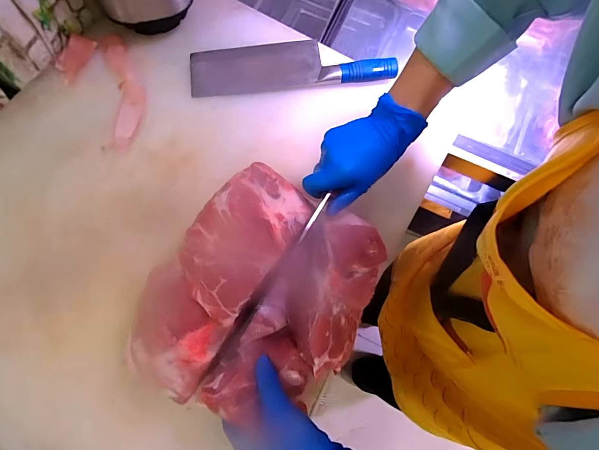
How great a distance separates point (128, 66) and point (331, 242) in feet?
1.382

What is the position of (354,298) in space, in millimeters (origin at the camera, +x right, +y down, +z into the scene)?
(57, 78, 357)

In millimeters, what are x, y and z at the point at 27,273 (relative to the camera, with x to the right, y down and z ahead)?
(-342, 61, 394)

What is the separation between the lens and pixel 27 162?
43.7cm

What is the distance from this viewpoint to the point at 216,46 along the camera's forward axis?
538mm

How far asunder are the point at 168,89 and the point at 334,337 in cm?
42.8

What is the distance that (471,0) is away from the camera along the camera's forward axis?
0.305 m

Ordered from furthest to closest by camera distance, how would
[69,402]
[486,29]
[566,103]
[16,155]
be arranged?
[16,155]
[69,402]
[486,29]
[566,103]

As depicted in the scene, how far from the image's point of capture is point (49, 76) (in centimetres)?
48.1

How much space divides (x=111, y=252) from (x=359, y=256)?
0.325 meters

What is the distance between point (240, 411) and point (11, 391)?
28.4 cm

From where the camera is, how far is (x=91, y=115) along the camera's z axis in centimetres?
47.5

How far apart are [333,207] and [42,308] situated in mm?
383

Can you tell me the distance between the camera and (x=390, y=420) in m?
1.163

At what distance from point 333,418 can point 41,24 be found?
1270 millimetres

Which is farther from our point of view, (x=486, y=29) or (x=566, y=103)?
(x=486, y=29)

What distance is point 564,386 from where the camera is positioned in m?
0.241

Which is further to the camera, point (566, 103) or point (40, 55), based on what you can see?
point (40, 55)

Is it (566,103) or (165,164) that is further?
(165,164)

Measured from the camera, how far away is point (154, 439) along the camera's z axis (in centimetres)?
40.0

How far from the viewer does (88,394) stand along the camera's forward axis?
1.292ft

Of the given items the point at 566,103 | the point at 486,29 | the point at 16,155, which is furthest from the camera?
the point at 16,155

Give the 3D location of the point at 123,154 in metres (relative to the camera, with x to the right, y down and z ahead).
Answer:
(-0.256, -0.102, 0.465)
